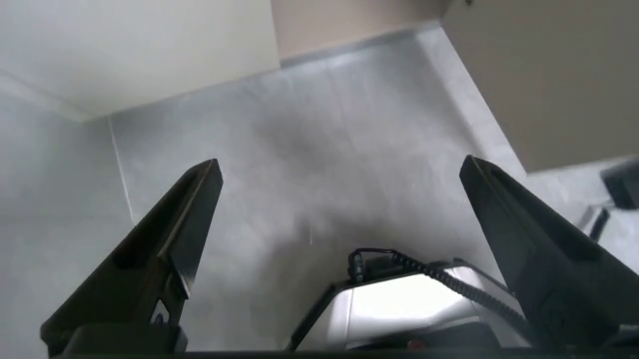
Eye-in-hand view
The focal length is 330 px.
**From the camera's point of view, is the point at (88, 220) more than 300 millimetres away? Reply YES or NO.**
YES

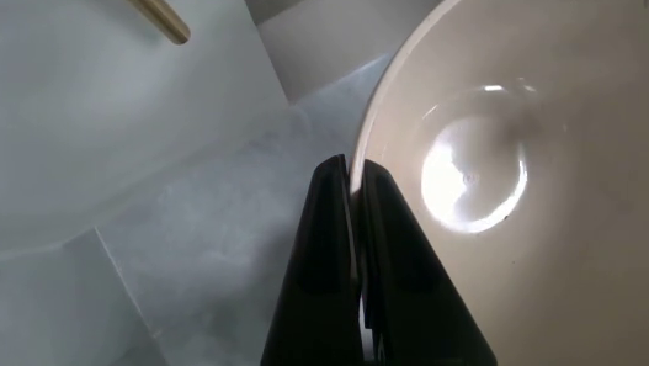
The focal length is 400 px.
**From the camera's point of view, is the point at (269, 100) more than 200 millimetres away? Reply YES or NO.**
YES

